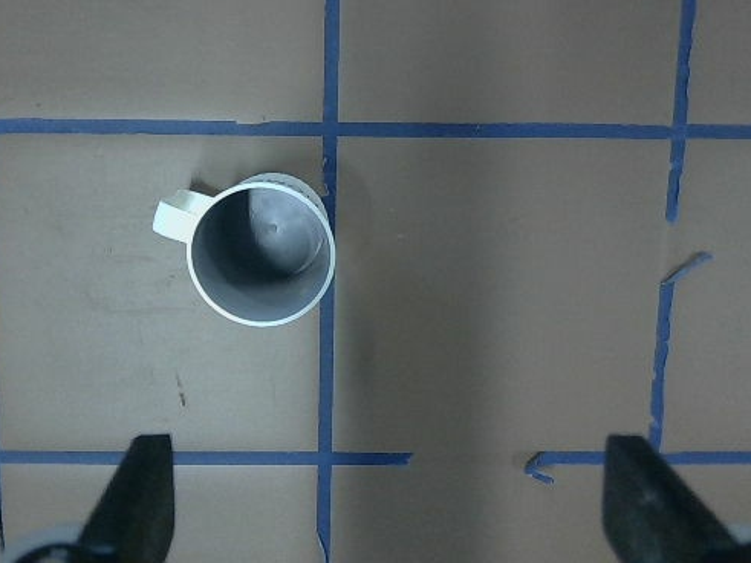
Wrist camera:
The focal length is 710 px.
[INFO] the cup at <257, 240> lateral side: left
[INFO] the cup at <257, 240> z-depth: 19 inches
